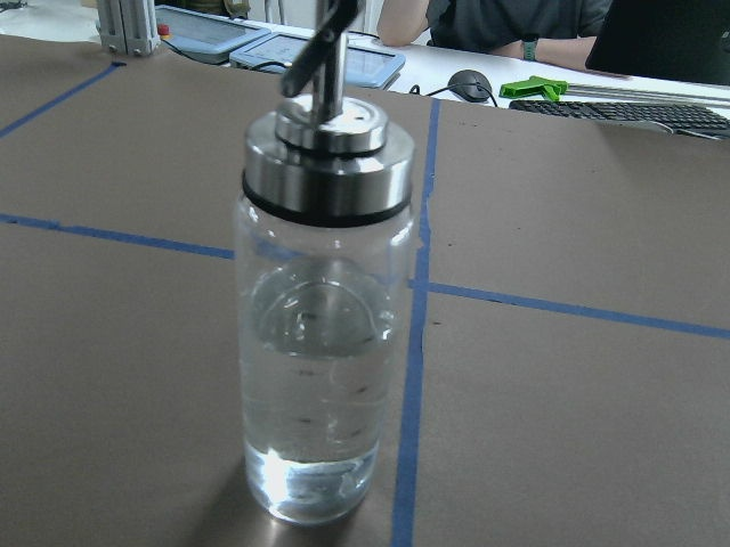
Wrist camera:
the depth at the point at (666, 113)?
I'd say 100.2 cm.
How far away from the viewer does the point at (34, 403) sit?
Roughly 26.2 cm.
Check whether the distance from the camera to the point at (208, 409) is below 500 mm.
yes
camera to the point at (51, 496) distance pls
That's 22.6 cm.
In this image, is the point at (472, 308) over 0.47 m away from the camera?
no
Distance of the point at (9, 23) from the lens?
Its depth is about 109.3 cm.
